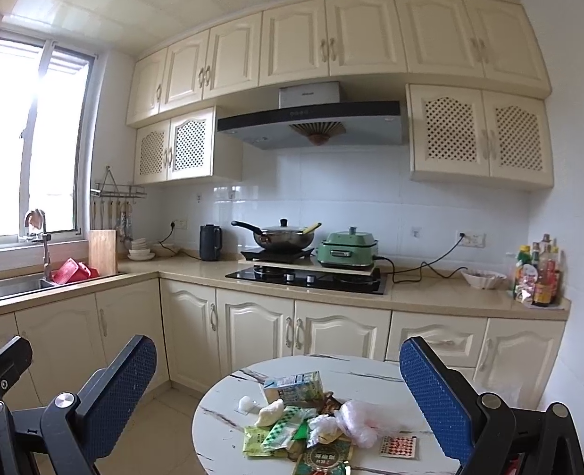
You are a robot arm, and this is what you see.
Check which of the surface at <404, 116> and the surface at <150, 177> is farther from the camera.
surface at <150, 177>
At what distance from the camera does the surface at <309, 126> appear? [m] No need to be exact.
1.3
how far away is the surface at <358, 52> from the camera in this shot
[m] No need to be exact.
1.2
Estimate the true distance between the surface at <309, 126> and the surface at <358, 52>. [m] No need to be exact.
0.5
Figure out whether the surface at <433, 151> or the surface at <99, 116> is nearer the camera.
surface at <433, 151>
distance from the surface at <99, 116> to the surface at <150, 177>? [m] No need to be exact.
0.6
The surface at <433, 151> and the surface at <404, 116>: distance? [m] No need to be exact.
0.3
